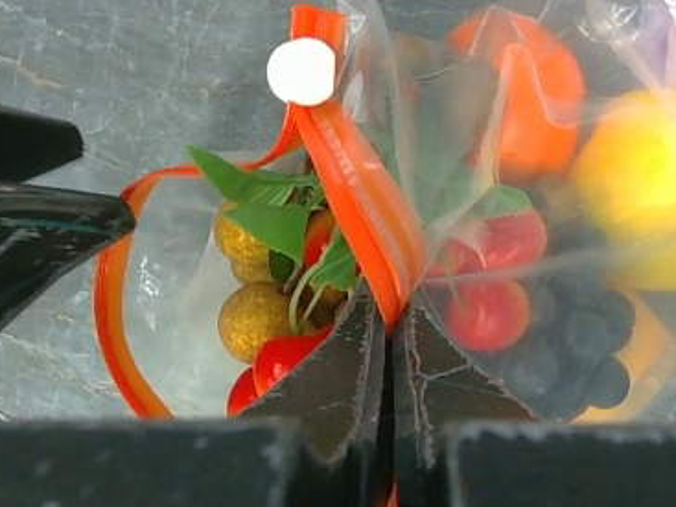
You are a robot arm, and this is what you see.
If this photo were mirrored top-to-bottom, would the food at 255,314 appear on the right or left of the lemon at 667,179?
left
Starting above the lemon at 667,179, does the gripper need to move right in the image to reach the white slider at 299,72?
no
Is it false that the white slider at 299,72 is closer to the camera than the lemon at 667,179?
no
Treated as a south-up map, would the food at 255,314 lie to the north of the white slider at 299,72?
yes
